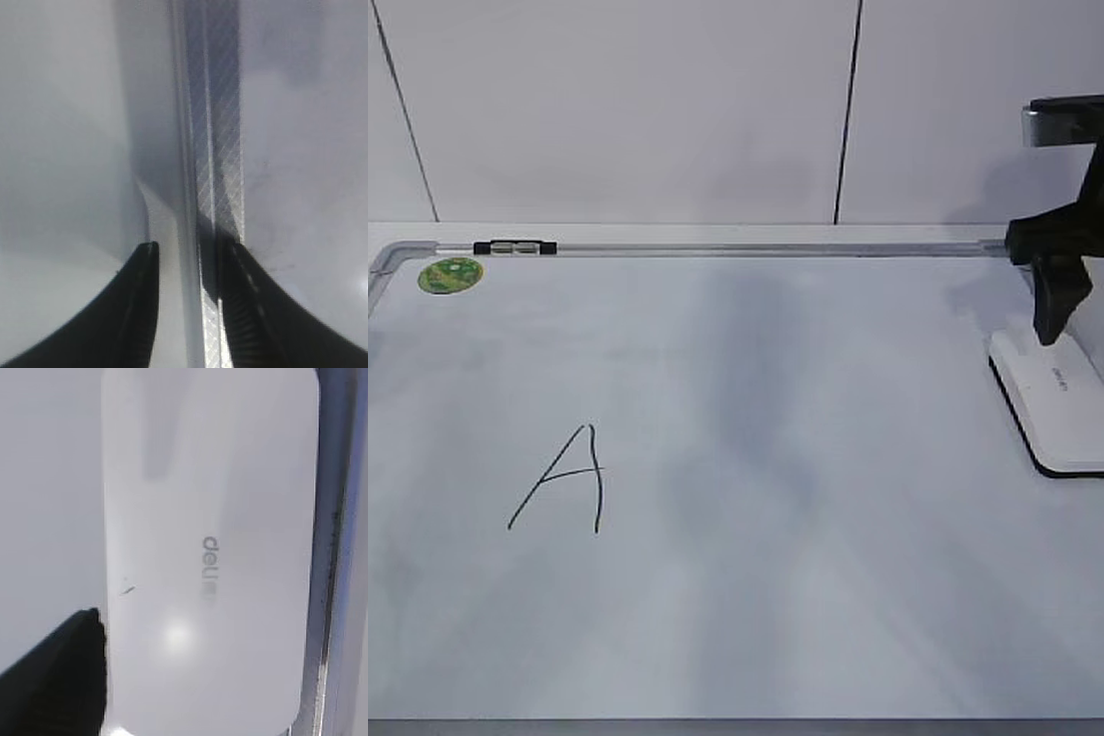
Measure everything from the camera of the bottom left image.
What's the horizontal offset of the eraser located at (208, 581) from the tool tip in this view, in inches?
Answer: Probably 0.4 inches left.
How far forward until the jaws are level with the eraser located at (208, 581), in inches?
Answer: 2.4 inches ahead.
